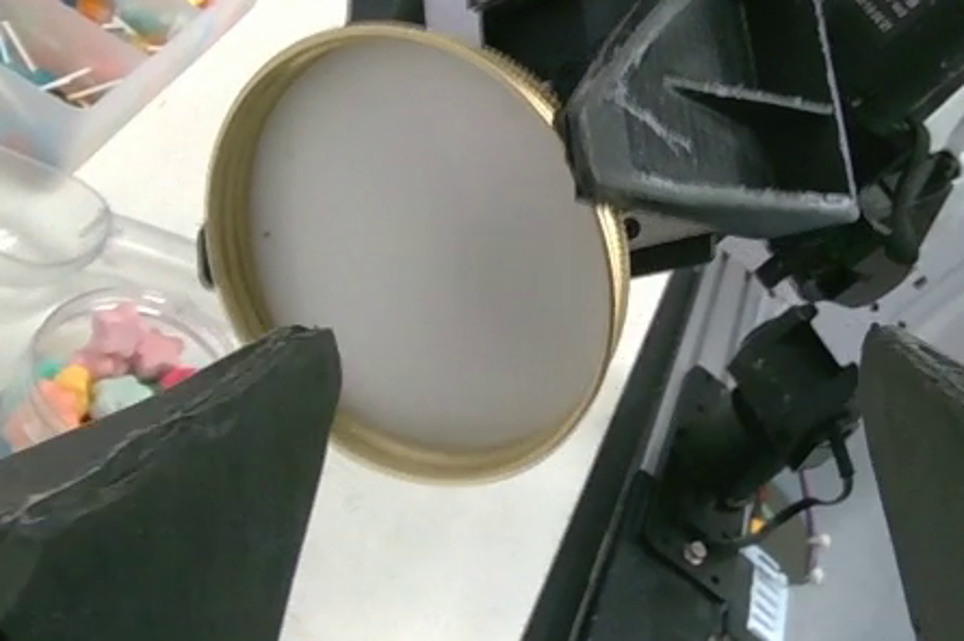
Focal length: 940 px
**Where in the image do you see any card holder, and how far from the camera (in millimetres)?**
can't see any card holder

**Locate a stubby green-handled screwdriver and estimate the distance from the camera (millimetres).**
not visible

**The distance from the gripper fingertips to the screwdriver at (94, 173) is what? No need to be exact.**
screwdriver not visible

